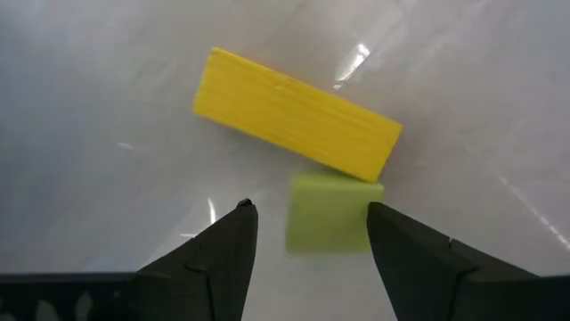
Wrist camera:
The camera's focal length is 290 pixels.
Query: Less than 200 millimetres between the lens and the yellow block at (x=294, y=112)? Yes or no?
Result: yes
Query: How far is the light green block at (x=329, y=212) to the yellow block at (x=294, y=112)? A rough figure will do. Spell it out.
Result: thirty-eight millimetres
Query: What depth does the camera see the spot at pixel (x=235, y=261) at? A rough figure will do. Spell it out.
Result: seventy-six millimetres
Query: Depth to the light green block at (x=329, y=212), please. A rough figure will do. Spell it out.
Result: one hundred seven millimetres
